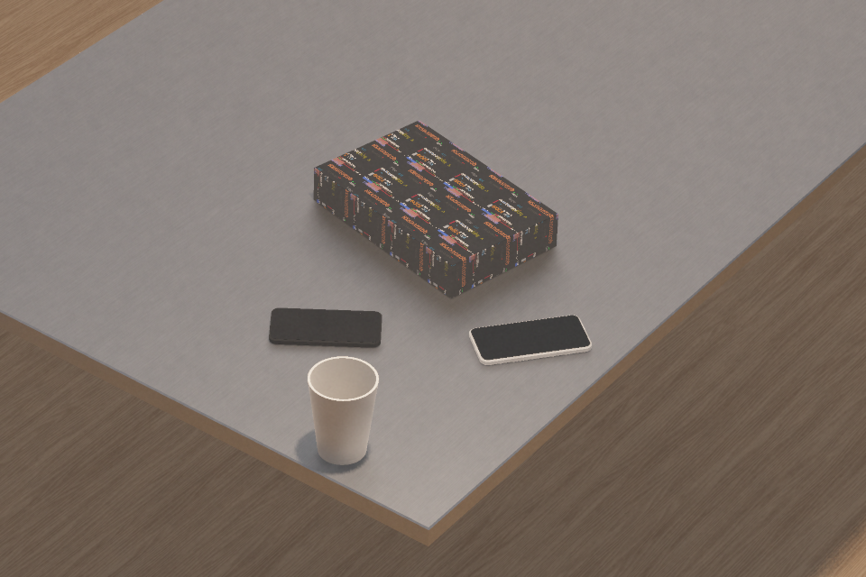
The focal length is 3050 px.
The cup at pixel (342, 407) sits 3.66 metres from the camera.
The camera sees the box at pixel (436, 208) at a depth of 4.07 metres.
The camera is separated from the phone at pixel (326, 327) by 3.93 metres.
